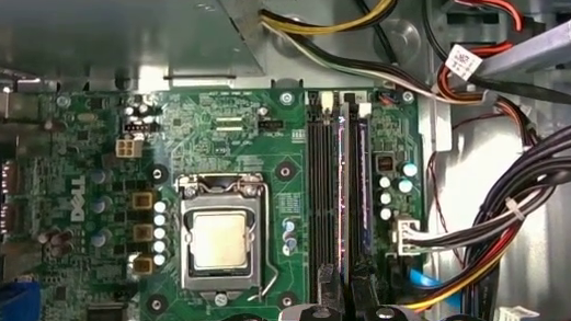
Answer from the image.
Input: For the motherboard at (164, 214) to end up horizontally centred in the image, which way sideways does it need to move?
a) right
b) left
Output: a)
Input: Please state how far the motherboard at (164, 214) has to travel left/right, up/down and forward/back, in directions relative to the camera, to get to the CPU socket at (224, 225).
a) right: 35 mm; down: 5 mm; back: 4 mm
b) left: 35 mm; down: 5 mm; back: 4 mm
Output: a)
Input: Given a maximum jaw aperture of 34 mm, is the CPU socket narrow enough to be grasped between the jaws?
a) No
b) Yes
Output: a)
